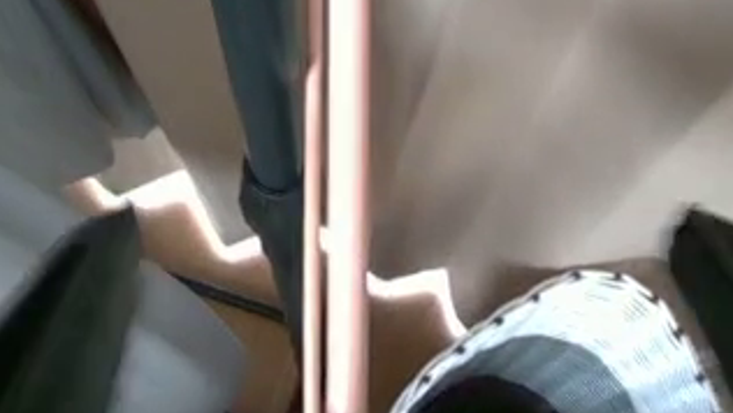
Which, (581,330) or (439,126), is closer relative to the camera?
(439,126)

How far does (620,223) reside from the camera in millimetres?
557

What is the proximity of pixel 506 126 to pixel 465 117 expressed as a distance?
0.031m

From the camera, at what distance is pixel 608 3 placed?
355 millimetres

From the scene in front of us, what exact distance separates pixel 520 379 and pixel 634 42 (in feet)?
1.977

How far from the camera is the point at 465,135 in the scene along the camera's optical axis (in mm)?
540

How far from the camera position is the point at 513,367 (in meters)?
0.866

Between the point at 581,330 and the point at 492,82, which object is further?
the point at 581,330

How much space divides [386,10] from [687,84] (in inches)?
6.58

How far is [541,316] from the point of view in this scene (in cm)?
70.2

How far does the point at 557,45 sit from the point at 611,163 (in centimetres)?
11.4

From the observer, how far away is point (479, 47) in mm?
433

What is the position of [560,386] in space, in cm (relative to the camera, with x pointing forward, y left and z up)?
(85.8, -22.5, -20.9)

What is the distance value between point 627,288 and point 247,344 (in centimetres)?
56.0

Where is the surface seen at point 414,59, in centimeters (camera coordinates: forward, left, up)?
(47.4, -3.0, 9.0)

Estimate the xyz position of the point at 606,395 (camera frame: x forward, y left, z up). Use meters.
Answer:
(0.794, -0.258, -0.203)

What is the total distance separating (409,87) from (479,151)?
81 mm

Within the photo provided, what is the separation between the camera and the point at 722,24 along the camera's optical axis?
333 mm

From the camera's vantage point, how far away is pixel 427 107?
0.526 metres

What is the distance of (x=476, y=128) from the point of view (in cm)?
52.2
